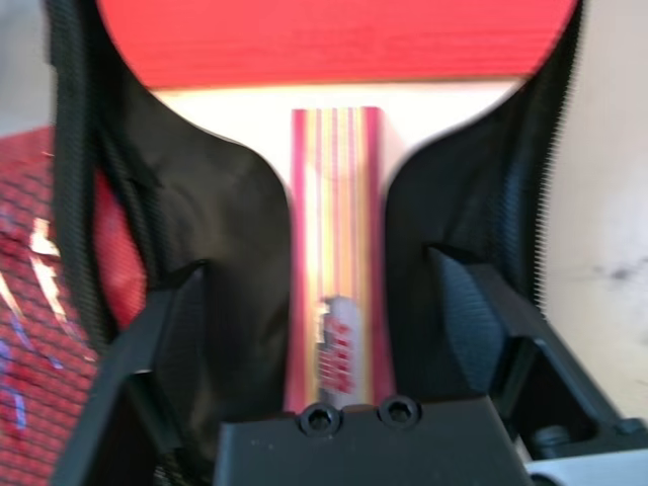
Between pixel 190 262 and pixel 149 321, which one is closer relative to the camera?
pixel 149 321

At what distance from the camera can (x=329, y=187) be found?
11.1 centimetres

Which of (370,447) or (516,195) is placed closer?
(370,447)

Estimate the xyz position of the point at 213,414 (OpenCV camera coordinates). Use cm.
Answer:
(-3.2, 5.2, 12.1)

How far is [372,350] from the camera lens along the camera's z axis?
0.363 feet

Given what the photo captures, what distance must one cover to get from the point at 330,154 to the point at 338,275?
1.33 inches

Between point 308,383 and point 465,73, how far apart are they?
0.10 metres

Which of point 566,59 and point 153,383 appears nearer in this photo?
point 153,383

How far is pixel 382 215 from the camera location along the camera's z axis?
4.53 inches

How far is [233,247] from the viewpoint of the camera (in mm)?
123

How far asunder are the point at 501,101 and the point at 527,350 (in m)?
0.08

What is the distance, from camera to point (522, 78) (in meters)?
0.12

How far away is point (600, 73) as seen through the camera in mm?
130

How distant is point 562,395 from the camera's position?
2.82 inches

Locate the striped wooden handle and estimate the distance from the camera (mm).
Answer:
(334, 253), 110 mm

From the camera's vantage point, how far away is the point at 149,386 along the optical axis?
78 millimetres

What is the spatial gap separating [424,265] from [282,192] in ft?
0.16

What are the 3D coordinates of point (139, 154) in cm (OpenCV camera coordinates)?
(-5.7, -2.8, 12.6)
